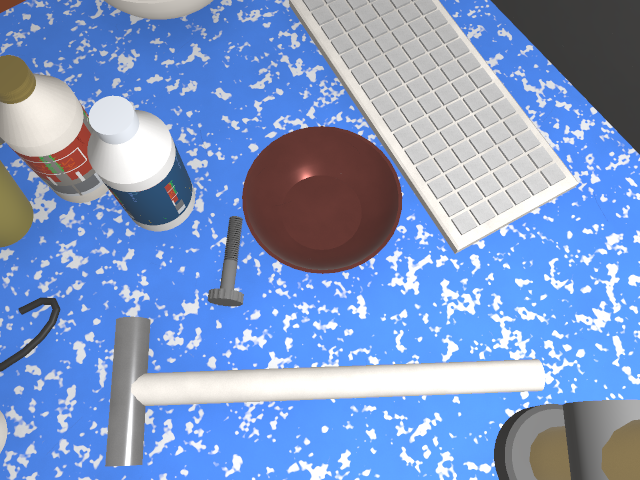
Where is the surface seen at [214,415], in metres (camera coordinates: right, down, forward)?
(-0.083, 0.139, 0.475)

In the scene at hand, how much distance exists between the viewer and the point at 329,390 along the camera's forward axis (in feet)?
1.508

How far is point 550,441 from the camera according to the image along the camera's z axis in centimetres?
40.8

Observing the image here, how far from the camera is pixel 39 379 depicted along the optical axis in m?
0.481

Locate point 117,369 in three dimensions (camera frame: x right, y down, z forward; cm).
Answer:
(-15.5, 9.9, 46.1)

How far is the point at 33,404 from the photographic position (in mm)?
475

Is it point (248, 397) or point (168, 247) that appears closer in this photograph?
point (248, 397)

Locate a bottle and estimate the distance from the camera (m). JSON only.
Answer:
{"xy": [48, 130], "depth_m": 0.432}

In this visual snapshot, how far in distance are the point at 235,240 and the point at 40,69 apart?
0.268 meters

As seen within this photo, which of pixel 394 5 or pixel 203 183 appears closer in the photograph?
pixel 203 183

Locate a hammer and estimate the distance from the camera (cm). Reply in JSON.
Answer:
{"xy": [281, 385], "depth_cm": 45.8}

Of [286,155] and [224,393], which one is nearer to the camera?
[224,393]

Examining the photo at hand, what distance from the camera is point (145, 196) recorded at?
1.493 feet

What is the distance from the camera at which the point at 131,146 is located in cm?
41.5

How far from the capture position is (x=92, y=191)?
0.520 meters

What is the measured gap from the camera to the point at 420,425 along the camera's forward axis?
475 millimetres

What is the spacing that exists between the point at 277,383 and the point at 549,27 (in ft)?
2.111

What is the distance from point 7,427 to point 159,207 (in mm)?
208

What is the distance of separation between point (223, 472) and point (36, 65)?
41.6 cm
